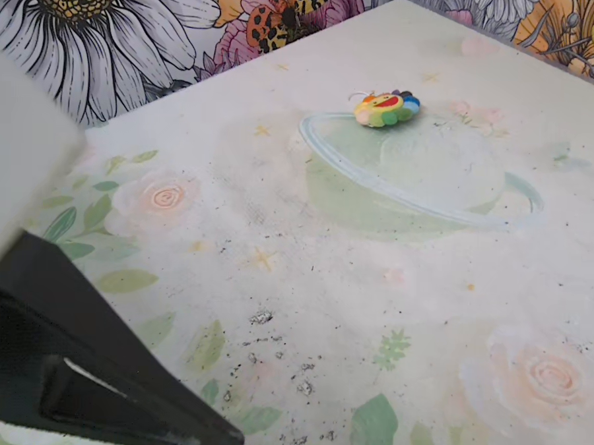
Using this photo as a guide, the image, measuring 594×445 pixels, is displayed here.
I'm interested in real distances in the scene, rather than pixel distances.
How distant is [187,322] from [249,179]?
16.9 centimetres

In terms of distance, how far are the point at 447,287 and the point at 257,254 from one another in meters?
0.17

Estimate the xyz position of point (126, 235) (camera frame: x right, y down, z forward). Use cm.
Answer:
(-16.1, 1.5, 44.3)

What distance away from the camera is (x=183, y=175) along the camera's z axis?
49.6 centimetres

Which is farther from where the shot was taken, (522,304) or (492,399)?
(522,304)

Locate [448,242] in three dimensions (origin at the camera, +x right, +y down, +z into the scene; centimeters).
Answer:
(13.3, 1.8, 37.8)

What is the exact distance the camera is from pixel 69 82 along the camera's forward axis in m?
0.60

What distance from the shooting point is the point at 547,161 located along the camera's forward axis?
0.43 meters

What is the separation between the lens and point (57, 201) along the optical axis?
0.49 m

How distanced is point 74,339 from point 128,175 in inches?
16.54

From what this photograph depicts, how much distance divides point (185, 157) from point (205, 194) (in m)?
0.07

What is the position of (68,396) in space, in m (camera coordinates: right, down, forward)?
(-0.073, 0.053, 0.145)

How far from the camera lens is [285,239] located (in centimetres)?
40.9

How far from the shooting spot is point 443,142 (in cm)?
47.4

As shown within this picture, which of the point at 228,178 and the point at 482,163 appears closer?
the point at 482,163

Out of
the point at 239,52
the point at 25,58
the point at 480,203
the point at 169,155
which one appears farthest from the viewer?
the point at 239,52

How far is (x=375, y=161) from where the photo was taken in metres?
0.47

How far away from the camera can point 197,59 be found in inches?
26.62

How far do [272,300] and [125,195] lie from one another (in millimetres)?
216

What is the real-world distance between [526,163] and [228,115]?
34.1 cm

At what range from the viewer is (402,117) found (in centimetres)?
49.3

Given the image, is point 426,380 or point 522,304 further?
point 522,304

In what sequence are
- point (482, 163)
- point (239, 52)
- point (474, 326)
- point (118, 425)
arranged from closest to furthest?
point (118, 425), point (474, 326), point (482, 163), point (239, 52)
